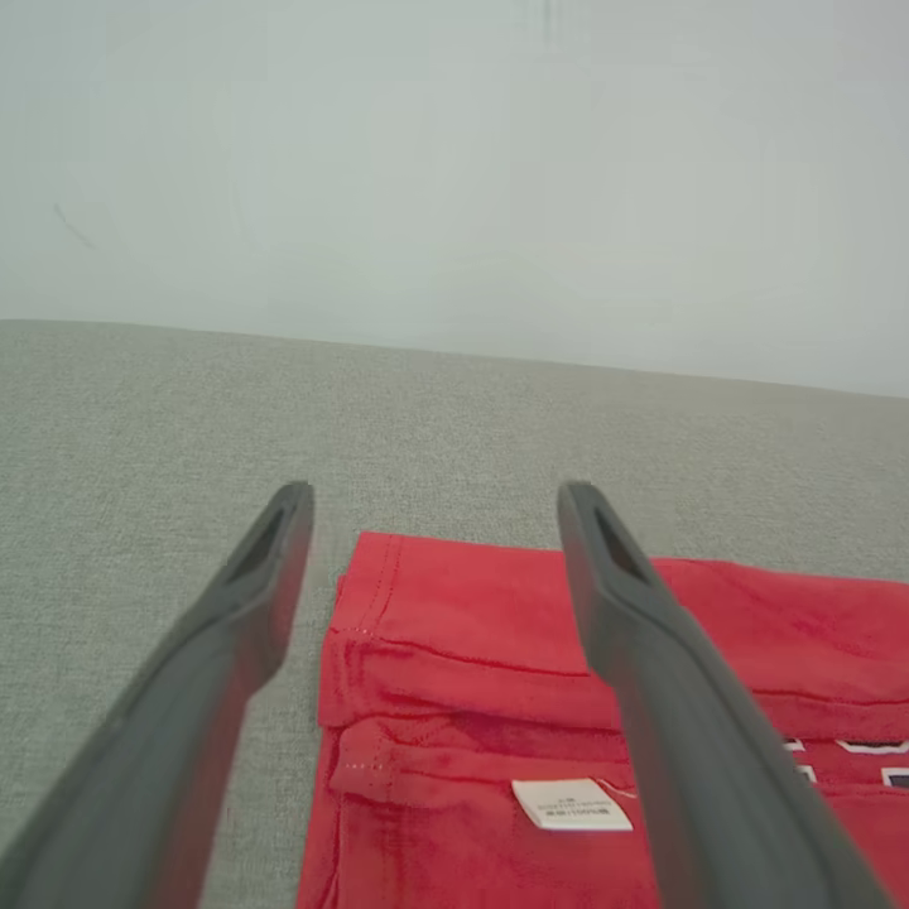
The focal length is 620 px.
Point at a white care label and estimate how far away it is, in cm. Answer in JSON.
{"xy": [566, 803], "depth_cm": 16.8}
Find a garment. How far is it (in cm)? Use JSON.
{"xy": [898, 673], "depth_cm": 22.6}
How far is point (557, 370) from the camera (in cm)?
45.7
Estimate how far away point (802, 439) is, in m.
0.41
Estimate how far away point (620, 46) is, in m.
0.52
